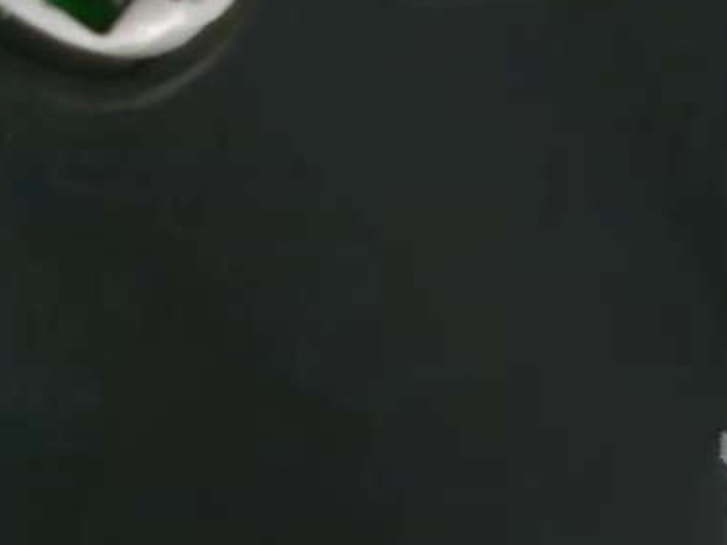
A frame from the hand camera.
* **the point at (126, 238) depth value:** 38.1 centimeters
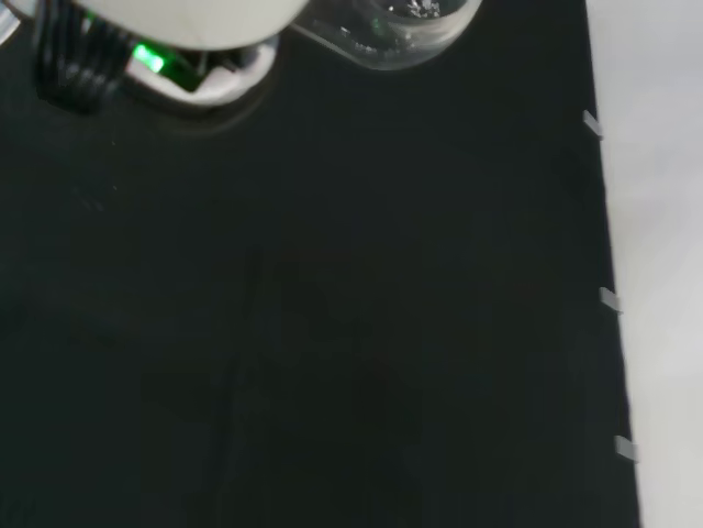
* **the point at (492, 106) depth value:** 70.1 centimeters
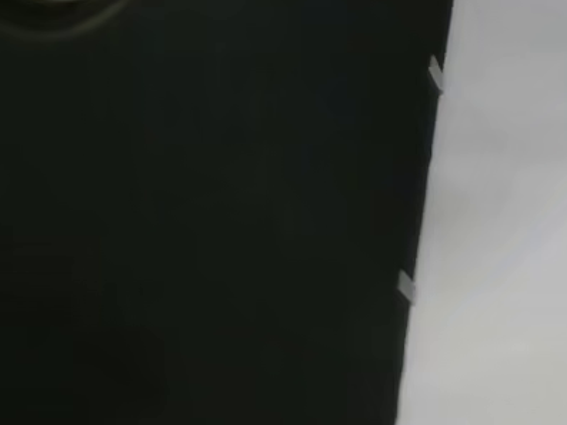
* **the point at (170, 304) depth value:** 50.6 centimeters
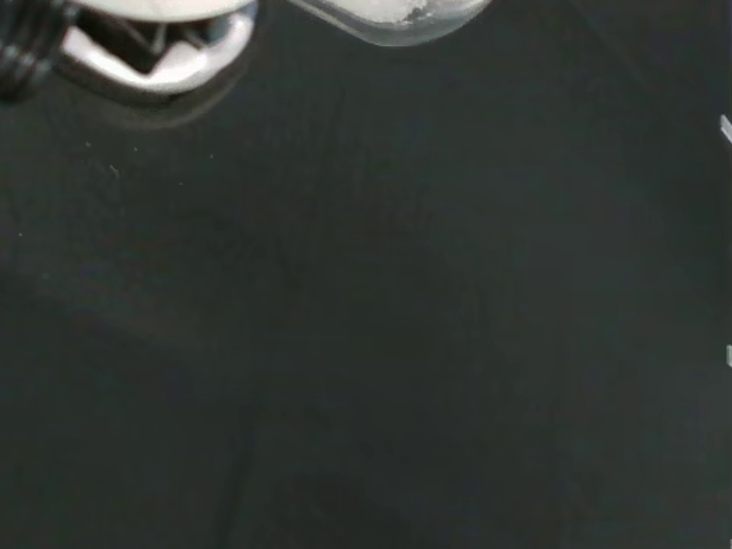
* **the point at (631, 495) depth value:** 57.6 centimeters
